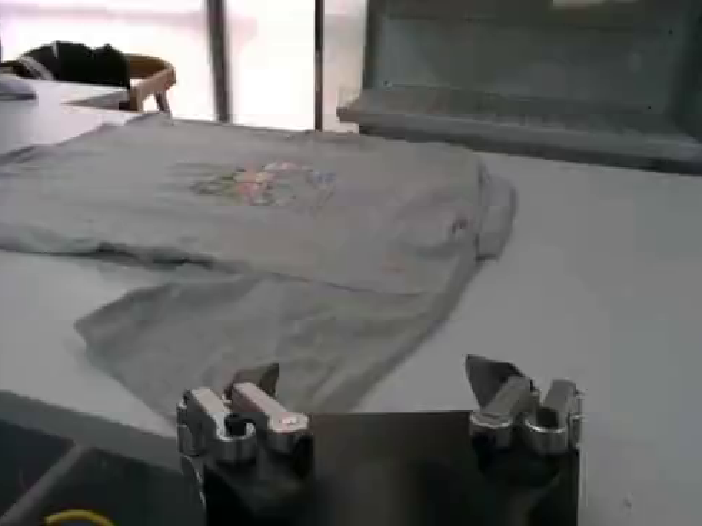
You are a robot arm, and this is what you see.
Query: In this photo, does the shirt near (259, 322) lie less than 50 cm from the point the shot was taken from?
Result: yes
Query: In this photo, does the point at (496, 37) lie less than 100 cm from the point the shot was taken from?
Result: no
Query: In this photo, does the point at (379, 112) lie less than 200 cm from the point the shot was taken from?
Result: yes
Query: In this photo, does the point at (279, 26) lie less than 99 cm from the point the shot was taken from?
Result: no
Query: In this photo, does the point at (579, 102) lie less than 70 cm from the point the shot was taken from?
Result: no
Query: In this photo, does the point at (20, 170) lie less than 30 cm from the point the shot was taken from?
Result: no
